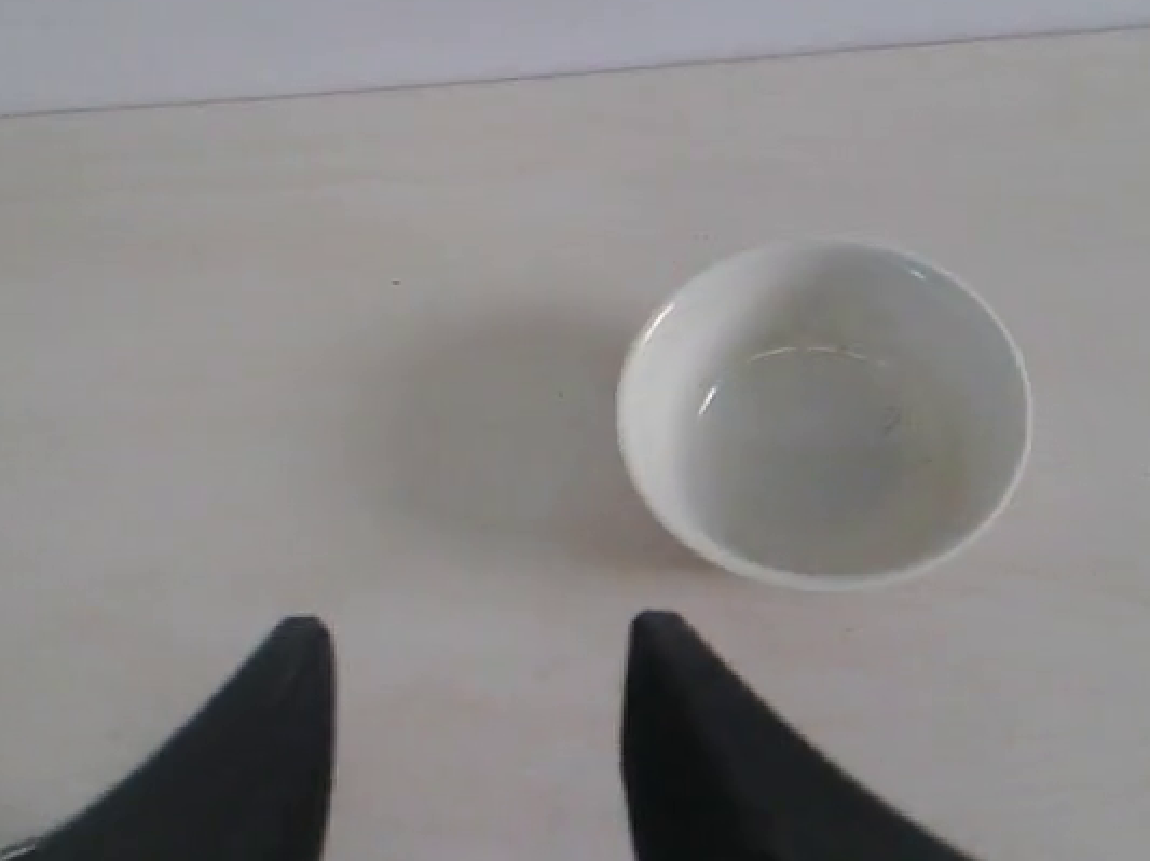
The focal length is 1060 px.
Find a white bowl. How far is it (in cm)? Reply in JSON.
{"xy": [825, 395], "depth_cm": 40.5}
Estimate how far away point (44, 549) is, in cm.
46.9
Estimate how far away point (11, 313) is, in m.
0.540
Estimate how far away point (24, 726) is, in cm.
43.2
